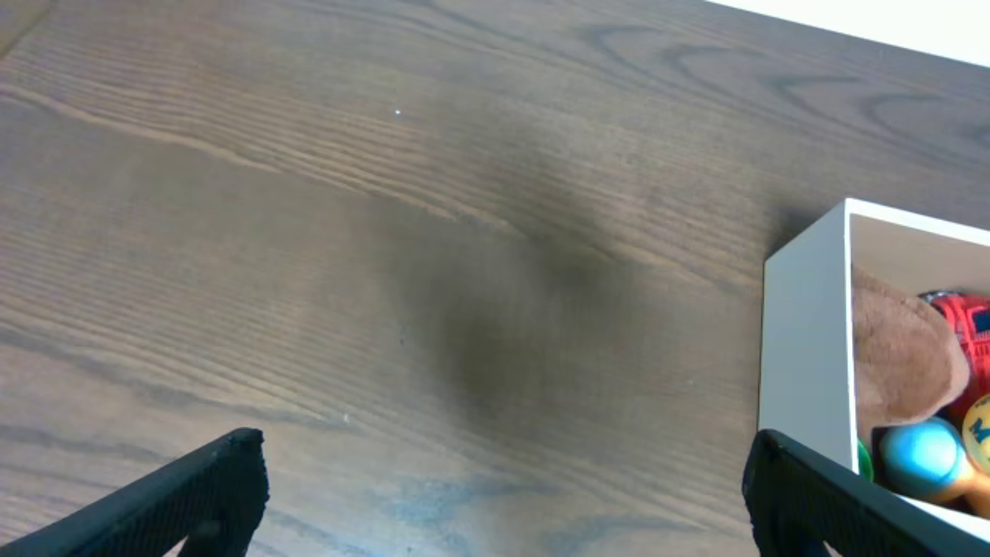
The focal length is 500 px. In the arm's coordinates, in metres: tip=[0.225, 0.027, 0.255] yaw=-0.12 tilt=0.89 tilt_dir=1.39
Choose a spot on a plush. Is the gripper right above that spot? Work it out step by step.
Plush: at (913, 369)
Spot straight below the gripper: (466, 493)
Gap right in the picture ≈ 0.273 m
Gap up in the picture ≈ 0.070 m
Picture right, in the arm's axes = (cos(yaw), sin(yaw)) = (cos(-0.12), sin(-0.12)) = (0.993, -0.120)
Picture up, in the arm's axes = (-sin(yaw), cos(yaw)) = (0.120, 0.993)
Move = gap right × picture right + gap up × picture up = 0.273 × (0.993, -0.120) + 0.070 × (0.120, 0.993) = (0.279, 0.037) m
New position = tip + move = (0.225, 0.027) + (0.279, 0.037) = (0.504, 0.064) m
Distance to move = √(0.279² + 0.037²) = 0.281 m
Lined up (within 0.02 m)? 0.281 ≥ 0.02, so no
